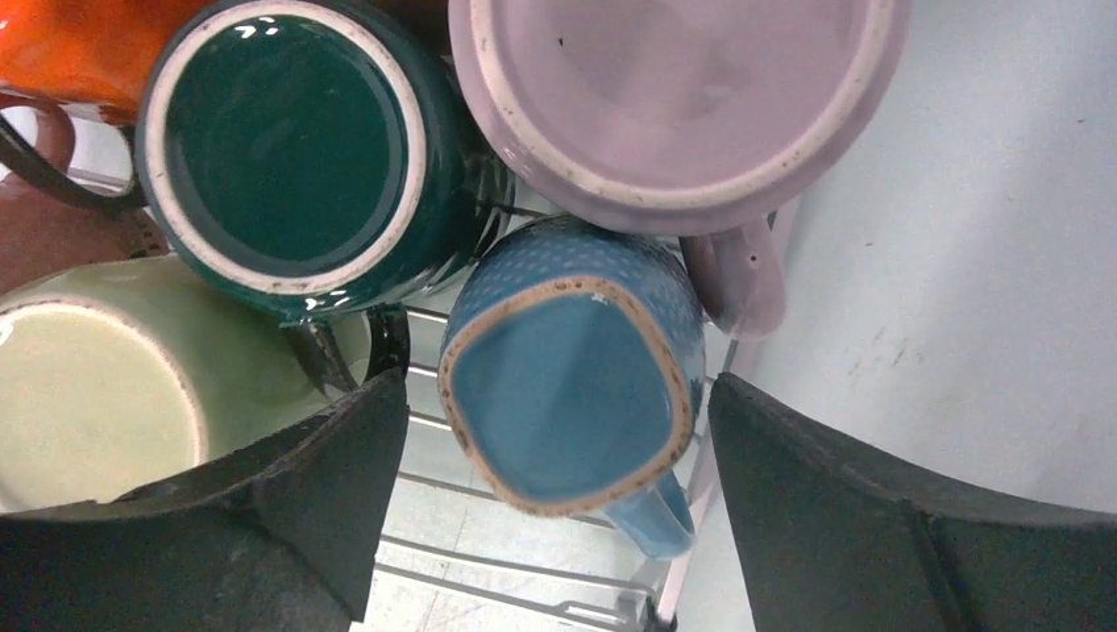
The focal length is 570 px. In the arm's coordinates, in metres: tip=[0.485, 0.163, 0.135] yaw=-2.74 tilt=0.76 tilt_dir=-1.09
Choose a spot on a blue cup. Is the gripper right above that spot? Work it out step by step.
Blue cup: pixel (572, 365)
Spot straight below the gripper: (557, 380)
Offset right in the picture ≈ 0.005 m
Offset up in the picture ≈ 0.010 m
Picture right, in the arm's axes = (cos(yaw), sin(yaw)) = (cos(-2.74), sin(-2.74)) = (-0.920, -0.391)
Picture up, in the arm's axes = (-sin(yaw), cos(yaw)) = (0.391, -0.920)
Move = offset right × picture right + offset up × picture up = 0.005 × (-0.920, -0.391) + 0.010 × (0.391, -0.920) = (-0.001, -0.011) m
Target = tip + move = (0.485, 0.163) + (-0.001, -0.011) = (0.484, 0.152) m
Length of the move = √((-0.001)² + (-0.011)²) = 0.011 m
Lined up (within 0.02 m)? 0.011 < 0.02, so yes
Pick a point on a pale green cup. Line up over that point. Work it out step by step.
Pale green cup: pixel (153, 375)
Spot straight below the gripper: (557, 380)
Offset right in the picture ≈ -0.104 m
Offset up in the picture ≈ 0.002 m
Picture right, in the arm's axes = (cos(yaw), sin(yaw)) = (cos(-2.74), sin(-2.74)) = (-0.920, -0.391)
Picture up, in the arm's axes = (-sin(yaw), cos(yaw)) = (0.391, -0.920)
Move = offset right × picture right + offset up × picture up = -0.104 × (-0.920, -0.391) + 0.002 × (0.391, -0.920) = (0.096, 0.039) m
Target = tip + move = (0.485, 0.163) + (0.096, 0.039) = (0.581, 0.202) m
Length of the move = √(0.096² + 0.039²) = 0.104 m
Lined up before the move (within 0.02 m)? 0.104 ≥ 0.02, so no
